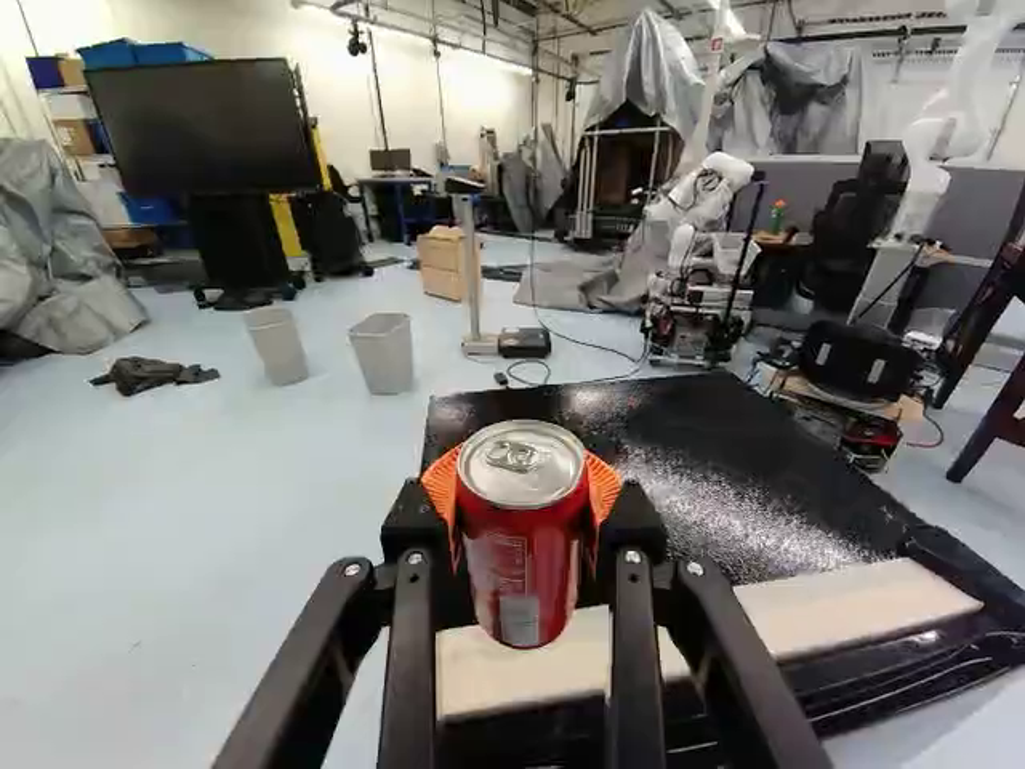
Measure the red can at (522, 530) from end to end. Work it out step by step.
True size ≈ 11.6 cm
Edge pixels: (522, 420), (522, 648)
Size in pixels = 648 − 420 = 228 px
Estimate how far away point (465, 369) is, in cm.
243.4
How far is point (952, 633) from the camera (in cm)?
26.5
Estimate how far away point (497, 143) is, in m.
7.719
